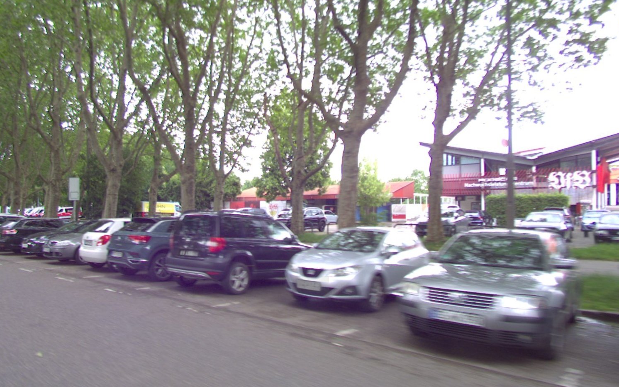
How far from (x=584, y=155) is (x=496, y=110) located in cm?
2052

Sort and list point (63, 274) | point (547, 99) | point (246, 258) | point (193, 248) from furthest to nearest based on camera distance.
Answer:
point (547, 99) > point (63, 274) > point (246, 258) > point (193, 248)

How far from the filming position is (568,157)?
121ft

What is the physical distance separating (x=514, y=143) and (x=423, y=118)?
10.0 m

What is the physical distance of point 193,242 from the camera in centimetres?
810

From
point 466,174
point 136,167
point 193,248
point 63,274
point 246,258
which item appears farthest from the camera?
point 466,174

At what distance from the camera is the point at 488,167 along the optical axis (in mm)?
39873

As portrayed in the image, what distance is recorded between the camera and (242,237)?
8.42 metres

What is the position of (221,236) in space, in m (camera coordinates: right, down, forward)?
(-1.75, 0.83, 8.07)

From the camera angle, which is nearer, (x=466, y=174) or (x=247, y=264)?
(x=247, y=264)

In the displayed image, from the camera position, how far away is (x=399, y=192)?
4718 centimetres

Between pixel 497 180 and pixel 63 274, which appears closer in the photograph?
pixel 63 274

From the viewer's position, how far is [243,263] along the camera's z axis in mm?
8585

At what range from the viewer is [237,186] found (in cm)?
5821

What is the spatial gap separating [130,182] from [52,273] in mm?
26993

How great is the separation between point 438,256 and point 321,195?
1699 inches

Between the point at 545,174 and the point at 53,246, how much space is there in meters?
35.9

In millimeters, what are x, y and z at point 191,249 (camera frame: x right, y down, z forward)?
(-2349, 1076, 8012)

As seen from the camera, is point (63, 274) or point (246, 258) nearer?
point (246, 258)

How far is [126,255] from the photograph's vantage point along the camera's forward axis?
9.22m

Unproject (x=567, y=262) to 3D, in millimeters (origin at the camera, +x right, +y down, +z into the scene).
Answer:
(3184, 836, 5387)

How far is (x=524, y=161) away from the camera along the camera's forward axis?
120 feet

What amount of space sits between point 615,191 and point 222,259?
55.2 m
